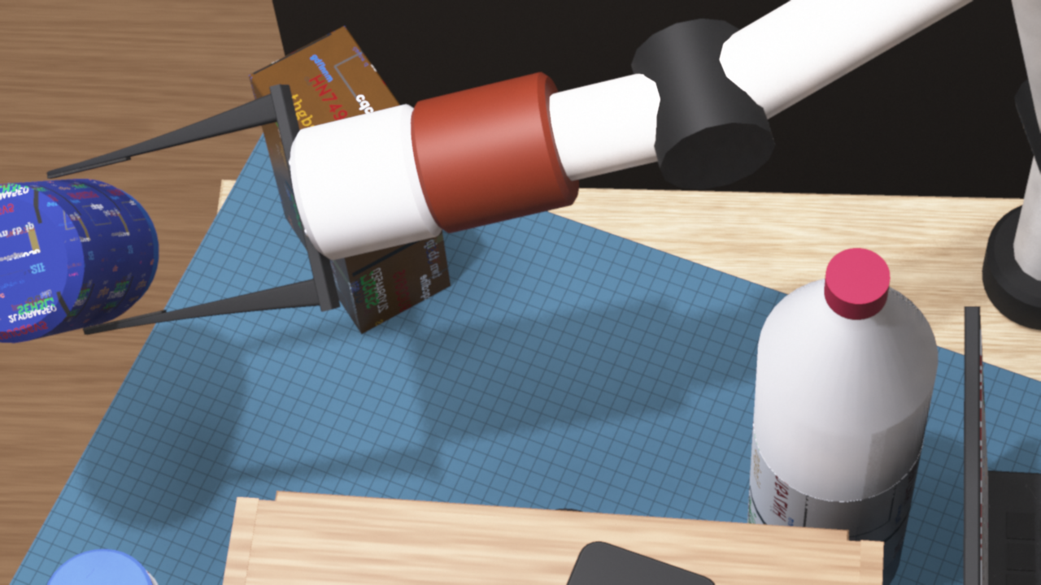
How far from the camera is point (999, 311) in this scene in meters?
1.527

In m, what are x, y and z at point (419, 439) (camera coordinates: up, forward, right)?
(-0.087, 1.511, -0.059)

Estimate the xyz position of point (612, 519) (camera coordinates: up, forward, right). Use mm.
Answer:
(-115, 1307, 47)

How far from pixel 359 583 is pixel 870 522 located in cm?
27.0

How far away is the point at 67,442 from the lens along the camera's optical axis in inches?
95.19

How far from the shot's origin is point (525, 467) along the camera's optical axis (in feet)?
4.915

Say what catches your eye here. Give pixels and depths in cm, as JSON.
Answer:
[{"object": "bottle", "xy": [842, 406], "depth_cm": 123.2}]

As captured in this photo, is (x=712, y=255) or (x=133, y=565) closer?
(x=133, y=565)

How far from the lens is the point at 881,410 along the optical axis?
1235 millimetres

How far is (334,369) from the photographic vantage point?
1.536 m

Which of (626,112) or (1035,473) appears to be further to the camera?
(1035,473)

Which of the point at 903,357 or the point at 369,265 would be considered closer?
the point at 903,357

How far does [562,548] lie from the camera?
1.286 metres

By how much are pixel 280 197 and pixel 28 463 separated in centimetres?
92.8

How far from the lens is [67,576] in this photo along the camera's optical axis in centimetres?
135.1

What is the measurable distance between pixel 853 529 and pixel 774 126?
0.643m

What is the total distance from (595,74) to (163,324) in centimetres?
46.3

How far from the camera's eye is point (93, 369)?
2.454 metres
